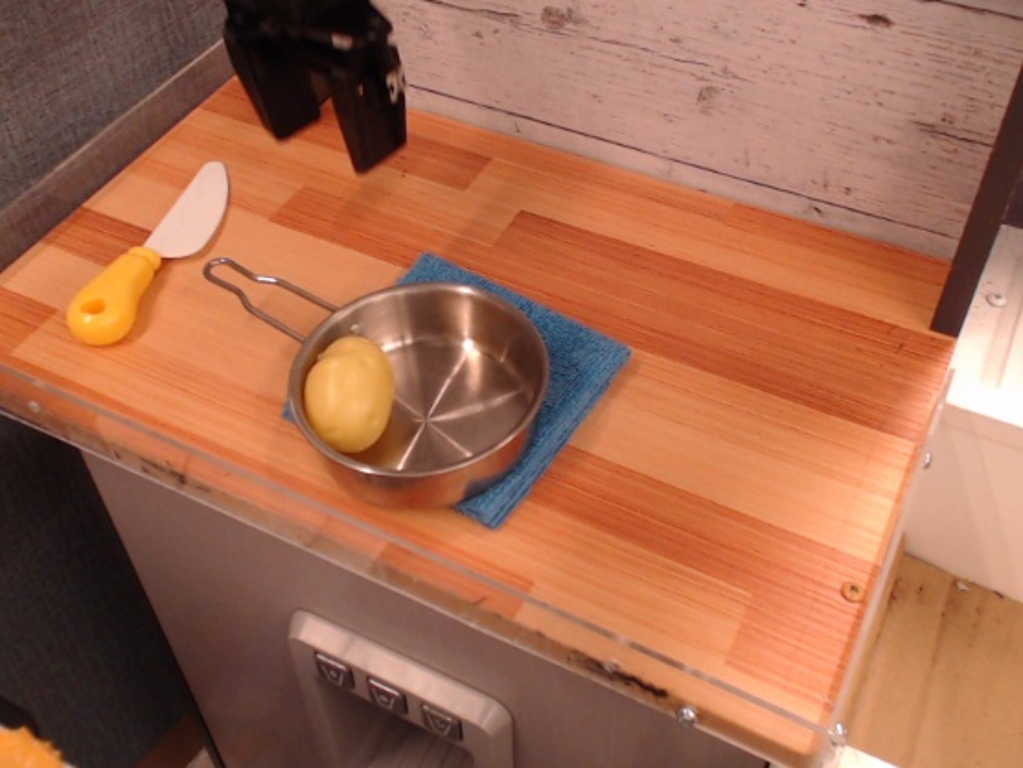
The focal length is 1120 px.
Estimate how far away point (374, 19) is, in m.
0.427
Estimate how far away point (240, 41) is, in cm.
46.9
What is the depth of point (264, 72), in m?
0.480
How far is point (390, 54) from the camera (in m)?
0.438
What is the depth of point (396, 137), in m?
0.471
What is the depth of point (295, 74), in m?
0.494
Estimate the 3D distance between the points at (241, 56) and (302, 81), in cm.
3.5
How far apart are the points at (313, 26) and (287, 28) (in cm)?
1.4
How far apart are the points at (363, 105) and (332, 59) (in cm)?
2.6
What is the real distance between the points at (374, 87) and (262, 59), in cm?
7.0
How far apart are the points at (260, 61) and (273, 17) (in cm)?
3.9
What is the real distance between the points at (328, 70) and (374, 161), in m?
0.040
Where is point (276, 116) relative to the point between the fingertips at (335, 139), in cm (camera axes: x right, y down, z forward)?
-2.7, -1.1, 0.5
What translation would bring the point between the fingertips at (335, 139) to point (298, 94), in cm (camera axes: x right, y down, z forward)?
-1.8, -2.1, 1.0
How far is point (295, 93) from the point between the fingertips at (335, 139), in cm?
3.0
